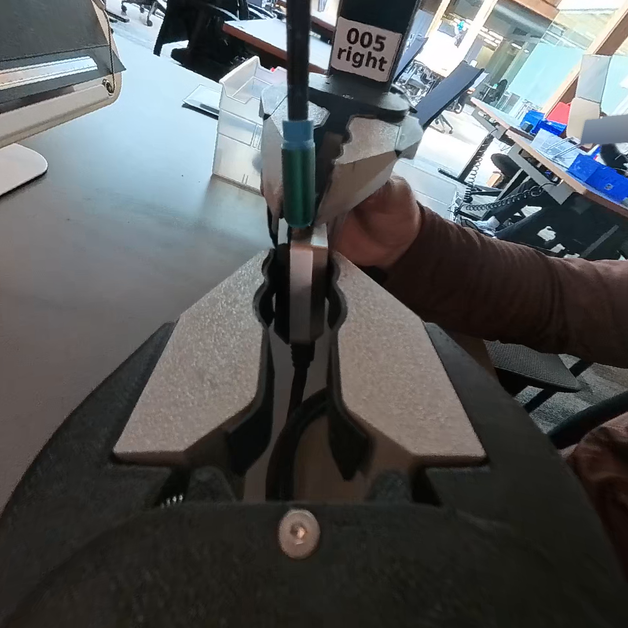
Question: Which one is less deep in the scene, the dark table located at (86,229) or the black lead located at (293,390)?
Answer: black lead

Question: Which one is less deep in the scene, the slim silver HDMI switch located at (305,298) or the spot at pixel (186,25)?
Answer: slim silver HDMI switch located at (305,298)

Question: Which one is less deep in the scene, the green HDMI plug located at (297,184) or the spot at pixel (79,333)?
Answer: green HDMI plug located at (297,184)

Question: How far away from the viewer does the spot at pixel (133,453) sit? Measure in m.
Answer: 0.065

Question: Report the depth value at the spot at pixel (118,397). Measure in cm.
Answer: 7.4

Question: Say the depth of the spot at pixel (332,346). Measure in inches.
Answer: 3.5

